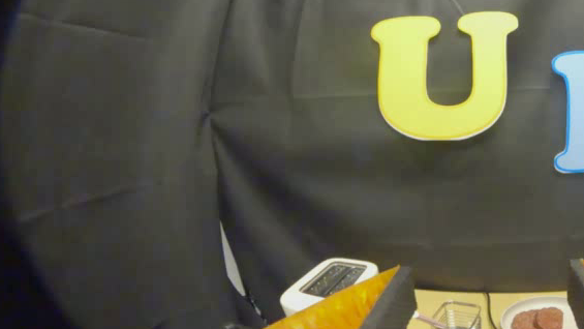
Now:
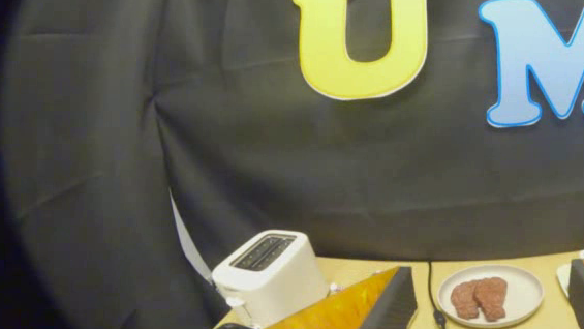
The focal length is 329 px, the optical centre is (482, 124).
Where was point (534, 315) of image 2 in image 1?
out of view
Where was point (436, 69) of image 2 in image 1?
[510, 116]
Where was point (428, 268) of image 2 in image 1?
[487, 298]
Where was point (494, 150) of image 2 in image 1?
[558, 193]
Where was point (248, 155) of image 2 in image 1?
[312, 183]
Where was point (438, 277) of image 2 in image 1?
[499, 306]
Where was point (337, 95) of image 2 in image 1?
[415, 135]
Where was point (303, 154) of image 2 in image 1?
[372, 187]
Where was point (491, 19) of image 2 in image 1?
[563, 72]
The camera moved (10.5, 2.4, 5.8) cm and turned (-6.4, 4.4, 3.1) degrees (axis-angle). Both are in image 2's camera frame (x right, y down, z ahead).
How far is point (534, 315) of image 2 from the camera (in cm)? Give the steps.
Same point in image 1: out of view, so can't triangulate
Depth ≈ 53.2 cm
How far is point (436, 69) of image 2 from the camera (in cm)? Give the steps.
Same point in image 1: (510, 116)
Lens distortion: too large to triangulate
Depth ≈ 68.2 cm
